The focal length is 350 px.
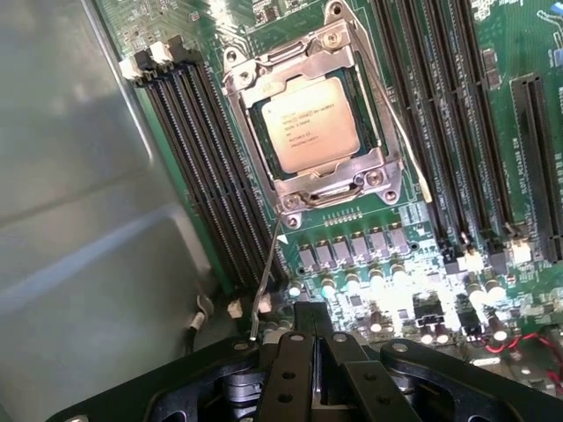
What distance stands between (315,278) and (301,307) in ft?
0.216

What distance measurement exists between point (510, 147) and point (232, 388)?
0.160 meters

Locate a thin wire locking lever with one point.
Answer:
[264,280]

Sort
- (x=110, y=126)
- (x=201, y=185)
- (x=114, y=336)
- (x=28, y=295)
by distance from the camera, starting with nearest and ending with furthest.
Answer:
(x=28, y=295)
(x=114, y=336)
(x=110, y=126)
(x=201, y=185)

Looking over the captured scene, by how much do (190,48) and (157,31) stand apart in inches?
0.82

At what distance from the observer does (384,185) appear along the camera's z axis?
175mm

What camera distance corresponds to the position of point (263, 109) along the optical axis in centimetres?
17.6

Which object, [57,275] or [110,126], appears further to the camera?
[110,126]

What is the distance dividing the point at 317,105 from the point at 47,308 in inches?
5.58

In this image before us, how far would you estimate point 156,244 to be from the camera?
0.190m

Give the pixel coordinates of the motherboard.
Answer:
(528, 36)

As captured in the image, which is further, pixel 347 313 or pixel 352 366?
pixel 347 313

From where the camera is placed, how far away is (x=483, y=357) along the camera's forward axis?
18.9 cm

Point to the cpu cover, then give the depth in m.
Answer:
[339,179], 0.178 m

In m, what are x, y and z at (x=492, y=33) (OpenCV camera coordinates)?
(0.092, -0.079, 0.149)

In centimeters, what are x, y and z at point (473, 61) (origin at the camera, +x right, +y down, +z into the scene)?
(8.5, -6.8, 15.2)

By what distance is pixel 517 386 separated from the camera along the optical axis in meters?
0.080

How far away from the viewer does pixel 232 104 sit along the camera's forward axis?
184mm

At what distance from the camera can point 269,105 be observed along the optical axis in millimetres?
174

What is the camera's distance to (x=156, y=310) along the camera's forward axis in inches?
7.03
